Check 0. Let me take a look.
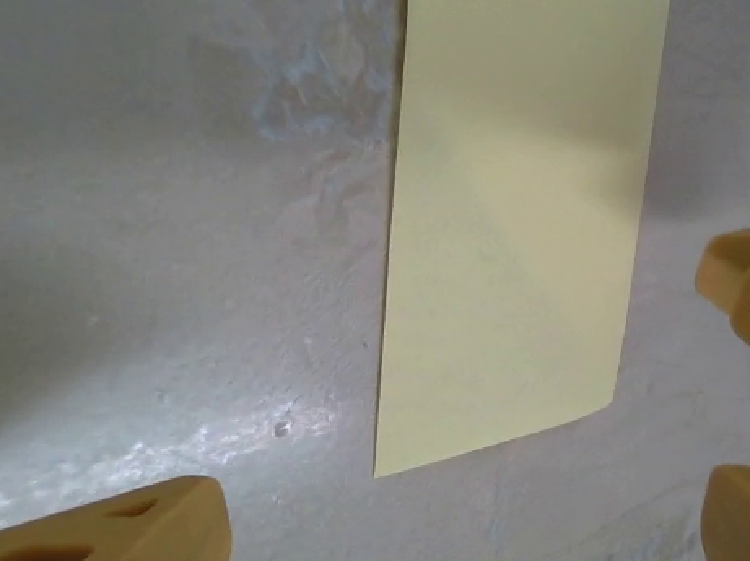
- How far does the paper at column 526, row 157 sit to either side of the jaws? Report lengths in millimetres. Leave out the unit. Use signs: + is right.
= +18
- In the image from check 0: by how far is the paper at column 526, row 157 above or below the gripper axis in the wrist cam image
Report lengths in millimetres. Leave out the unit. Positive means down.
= -22
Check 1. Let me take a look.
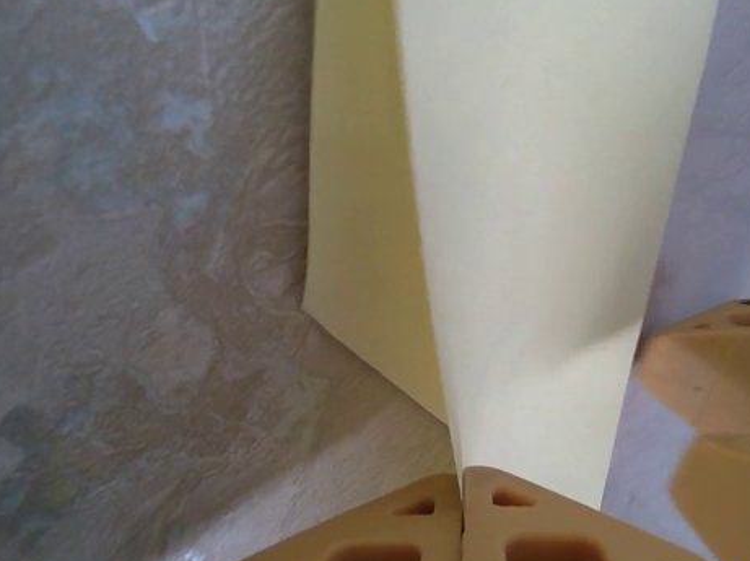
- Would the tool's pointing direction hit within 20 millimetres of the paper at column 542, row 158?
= No.
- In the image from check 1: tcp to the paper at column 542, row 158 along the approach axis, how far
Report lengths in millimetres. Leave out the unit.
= 38
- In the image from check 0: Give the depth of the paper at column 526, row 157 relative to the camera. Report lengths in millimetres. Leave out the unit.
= 174
